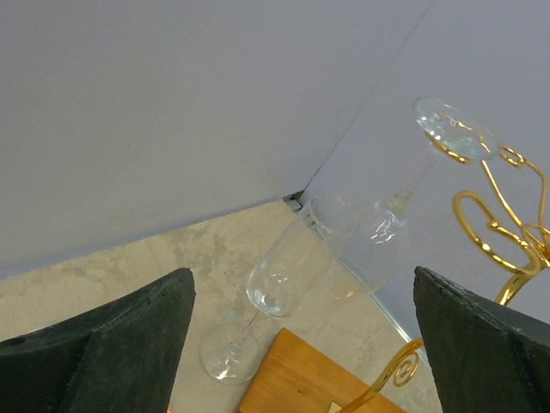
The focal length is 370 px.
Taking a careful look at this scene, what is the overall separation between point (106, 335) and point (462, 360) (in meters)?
0.089

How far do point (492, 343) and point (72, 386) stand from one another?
0.088m

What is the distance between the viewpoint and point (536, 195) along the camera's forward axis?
18.18 inches

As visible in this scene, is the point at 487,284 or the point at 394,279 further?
the point at 394,279

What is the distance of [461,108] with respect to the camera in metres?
0.512

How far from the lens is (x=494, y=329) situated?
7.9 centimetres

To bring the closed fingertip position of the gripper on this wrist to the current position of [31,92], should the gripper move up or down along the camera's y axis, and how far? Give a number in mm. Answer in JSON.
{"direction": "up", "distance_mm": 111}

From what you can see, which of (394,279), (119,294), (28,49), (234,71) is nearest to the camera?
(28,49)

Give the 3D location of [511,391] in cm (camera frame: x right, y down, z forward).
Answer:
(4.9, 3.8, 7.2)

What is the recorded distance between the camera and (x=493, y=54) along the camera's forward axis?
0.469 m

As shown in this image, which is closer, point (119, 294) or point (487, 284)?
point (119, 294)

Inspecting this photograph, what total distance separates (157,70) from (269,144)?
0.229 m

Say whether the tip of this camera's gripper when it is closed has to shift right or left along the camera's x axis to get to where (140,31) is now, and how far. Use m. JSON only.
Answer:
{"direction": "left", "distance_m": 0.114}

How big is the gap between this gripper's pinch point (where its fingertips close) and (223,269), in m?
0.392

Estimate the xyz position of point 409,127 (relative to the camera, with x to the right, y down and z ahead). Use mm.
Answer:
(213, -124, 573)

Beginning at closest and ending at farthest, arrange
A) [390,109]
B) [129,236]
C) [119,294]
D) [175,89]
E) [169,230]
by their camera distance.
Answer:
[175,89], [119,294], [129,236], [169,230], [390,109]

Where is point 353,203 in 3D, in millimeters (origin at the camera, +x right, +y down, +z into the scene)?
(145, -5, 674)

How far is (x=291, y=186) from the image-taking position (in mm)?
698

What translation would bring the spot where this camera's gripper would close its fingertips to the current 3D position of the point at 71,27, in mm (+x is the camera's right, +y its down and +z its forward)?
(-149, -149, 118)

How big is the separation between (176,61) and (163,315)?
277 millimetres

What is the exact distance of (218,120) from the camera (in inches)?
16.96

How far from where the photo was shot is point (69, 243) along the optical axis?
1.440 ft

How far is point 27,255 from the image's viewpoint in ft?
1.354

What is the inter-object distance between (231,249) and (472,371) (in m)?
0.484

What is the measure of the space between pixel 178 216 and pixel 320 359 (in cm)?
27.1

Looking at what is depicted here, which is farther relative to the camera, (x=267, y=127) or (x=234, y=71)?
(x=267, y=127)

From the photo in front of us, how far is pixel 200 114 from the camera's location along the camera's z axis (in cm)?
40.7
